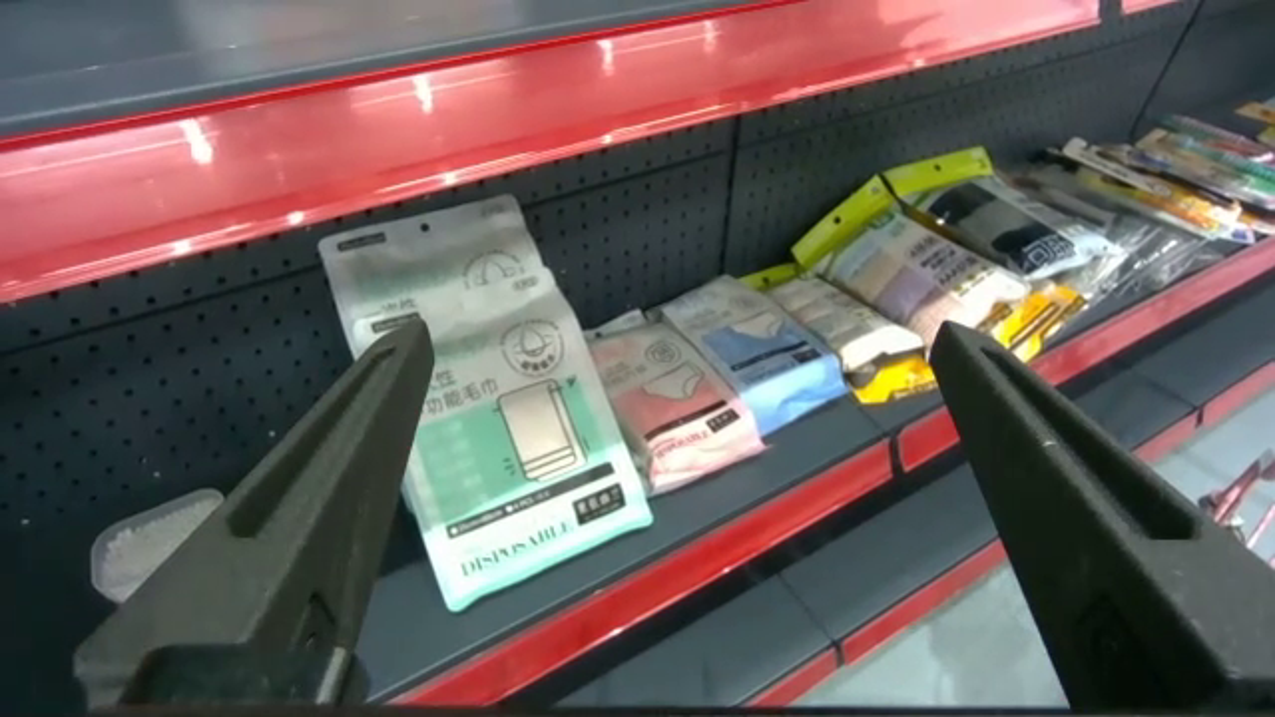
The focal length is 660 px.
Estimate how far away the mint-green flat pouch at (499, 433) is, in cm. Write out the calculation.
True size: about 23.4 cm
Endpoints: (449, 308), (552, 565)
Size in the image = sqrt((552 - 449)^2 + (565 - 308)^2) = 277 px
Depth = focal length * true size / size in the image = 660 * 23.4 / 277 = 55.8 cm
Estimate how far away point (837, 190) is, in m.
0.82
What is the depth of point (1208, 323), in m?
1.33
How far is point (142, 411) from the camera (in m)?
0.55
